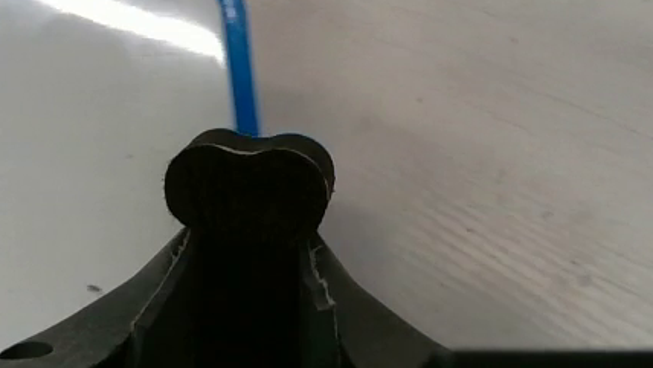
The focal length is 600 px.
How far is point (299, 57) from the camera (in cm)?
23.3
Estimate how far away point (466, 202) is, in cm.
20.2
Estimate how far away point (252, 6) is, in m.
0.24
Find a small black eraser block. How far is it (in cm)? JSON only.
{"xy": [246, 182], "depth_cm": 14.1}
